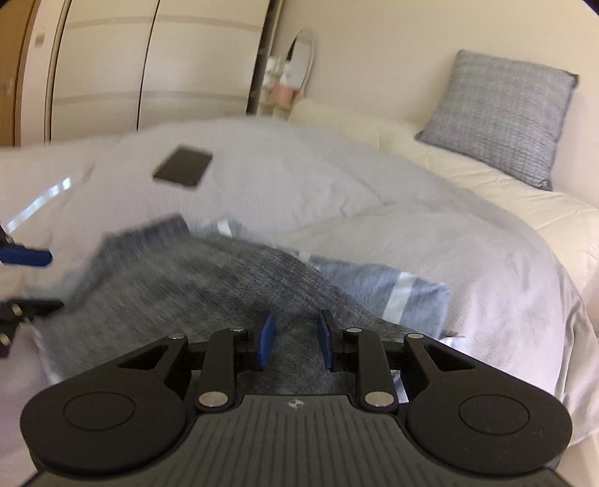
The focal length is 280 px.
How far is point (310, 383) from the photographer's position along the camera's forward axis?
0.373 ft

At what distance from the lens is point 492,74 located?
19.99 inches

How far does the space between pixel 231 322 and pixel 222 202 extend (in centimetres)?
28.2

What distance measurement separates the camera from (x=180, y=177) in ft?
1.312

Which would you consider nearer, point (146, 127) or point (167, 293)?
point (167, 293)

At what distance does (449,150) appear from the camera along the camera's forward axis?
647 millimetres

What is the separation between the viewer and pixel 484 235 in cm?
33.2

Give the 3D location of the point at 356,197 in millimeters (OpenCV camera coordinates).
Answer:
(102, -107, 486)

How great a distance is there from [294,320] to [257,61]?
2.400 meters

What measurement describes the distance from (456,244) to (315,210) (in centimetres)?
22.3

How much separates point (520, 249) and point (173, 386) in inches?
18.05

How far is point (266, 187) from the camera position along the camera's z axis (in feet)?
1.484

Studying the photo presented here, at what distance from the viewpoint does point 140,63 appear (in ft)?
4.757

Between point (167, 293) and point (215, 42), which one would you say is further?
point (215, 42)

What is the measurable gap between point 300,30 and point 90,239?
1992 mm

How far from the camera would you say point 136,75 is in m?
1.487

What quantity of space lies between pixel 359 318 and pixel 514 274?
276 mm

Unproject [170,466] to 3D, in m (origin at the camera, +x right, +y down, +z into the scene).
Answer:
(-0.023, 0.038, 0.035)

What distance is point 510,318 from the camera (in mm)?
218

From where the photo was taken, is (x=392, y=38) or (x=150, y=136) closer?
(x=150, y=136)

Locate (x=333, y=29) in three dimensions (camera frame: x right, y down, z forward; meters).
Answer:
(0.196, -1.326, 1.213)

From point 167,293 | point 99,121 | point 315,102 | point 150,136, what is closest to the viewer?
point 167,293

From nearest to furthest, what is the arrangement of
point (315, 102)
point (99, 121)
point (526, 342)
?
point (526, 342) → point (315, 102) → point (99, 121)
